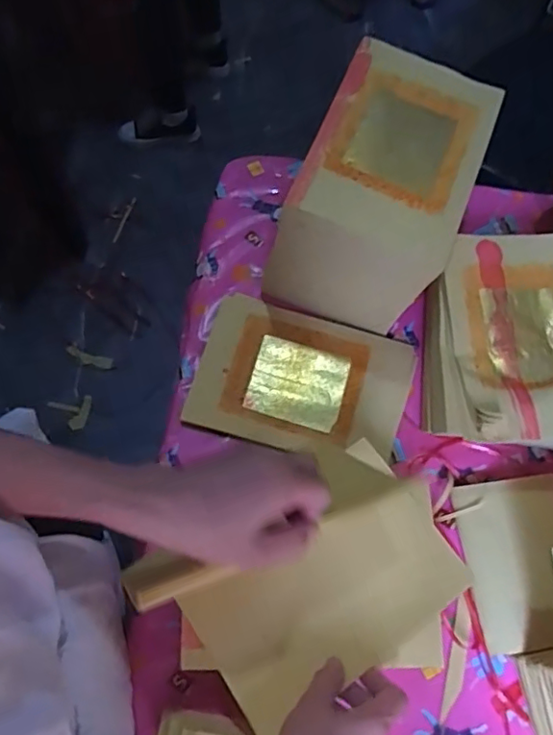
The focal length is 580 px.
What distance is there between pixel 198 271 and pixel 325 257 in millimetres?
189

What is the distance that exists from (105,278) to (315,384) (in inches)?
40.32

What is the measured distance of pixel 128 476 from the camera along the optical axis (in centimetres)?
36.6

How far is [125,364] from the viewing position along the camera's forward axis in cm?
145.8

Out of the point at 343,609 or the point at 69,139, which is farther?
the point at 69,139

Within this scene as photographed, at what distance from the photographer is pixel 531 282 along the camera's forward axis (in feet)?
2.032

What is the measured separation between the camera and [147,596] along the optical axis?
37.1 cm

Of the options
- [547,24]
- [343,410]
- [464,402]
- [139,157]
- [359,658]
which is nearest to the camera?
[359,658]

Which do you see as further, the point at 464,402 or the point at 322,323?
the point at 322,323

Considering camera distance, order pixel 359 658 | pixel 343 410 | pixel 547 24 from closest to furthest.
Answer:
pixel 359 658
pixel 343 410
pixel 547 24

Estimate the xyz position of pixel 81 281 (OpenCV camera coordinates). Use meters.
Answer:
(-0.515, -0.226, 1.525)

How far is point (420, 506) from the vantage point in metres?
0.543

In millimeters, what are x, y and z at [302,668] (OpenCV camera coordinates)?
(22, 256, 505)

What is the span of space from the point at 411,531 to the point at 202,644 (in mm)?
209

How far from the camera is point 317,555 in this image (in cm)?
54.2

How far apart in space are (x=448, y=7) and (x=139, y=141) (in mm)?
1029

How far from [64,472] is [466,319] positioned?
42.3 centimetres

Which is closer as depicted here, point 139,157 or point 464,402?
point 464,402

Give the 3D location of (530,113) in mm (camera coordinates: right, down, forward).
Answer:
(566, -567, 1300)

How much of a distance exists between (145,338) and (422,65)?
40.63 inches

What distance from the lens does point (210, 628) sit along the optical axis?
517mm

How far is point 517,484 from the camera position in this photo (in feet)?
2.044

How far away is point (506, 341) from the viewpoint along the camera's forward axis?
0.599 metres
